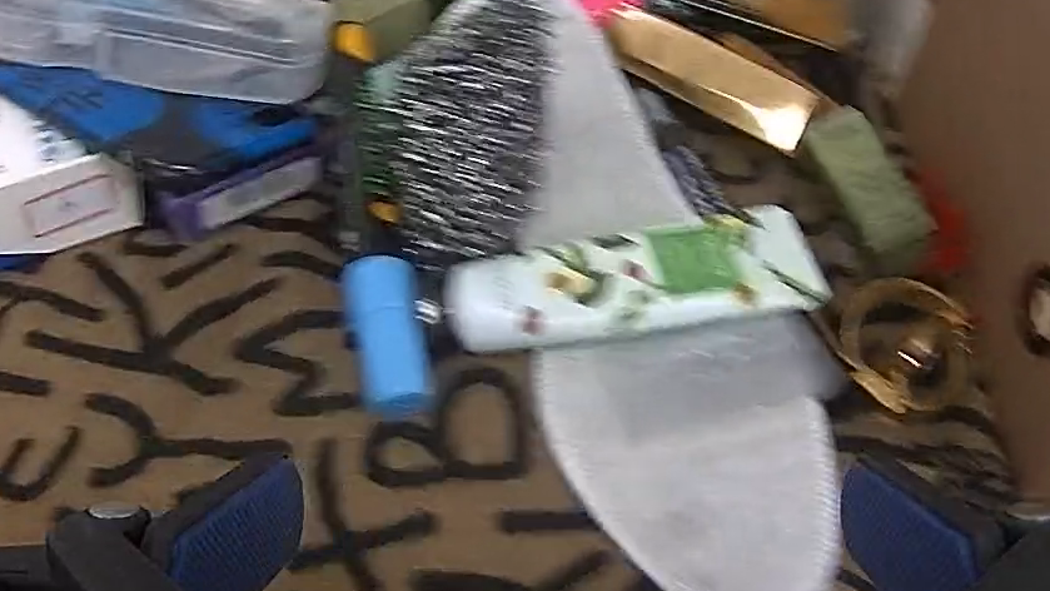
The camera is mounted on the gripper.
> Which direction, left or right, in the image should the grey insole at pixel (685, 390) be carried to place it onto the blue lighter at pixel (391, 333)?
Left.
> Would a left-to-right scan of this photo reach the bristly hairbrush at pixel (472, 127) before the grey insole at pixel (685, 390)?
Yes.
> Reading the image from its right edge, does the blue lighter at pixel (391, 333) come later than the floral tube at pixel (635, 277)?
Yes.
